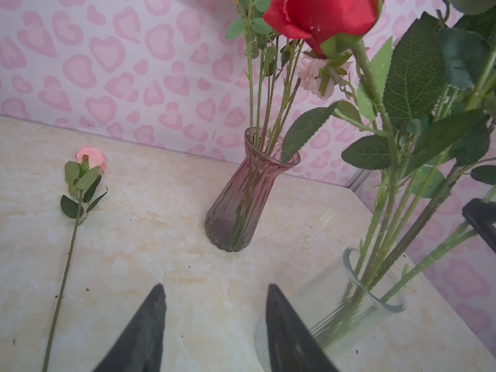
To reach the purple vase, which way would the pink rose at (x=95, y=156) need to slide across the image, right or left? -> right
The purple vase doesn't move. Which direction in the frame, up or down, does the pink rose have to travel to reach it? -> down
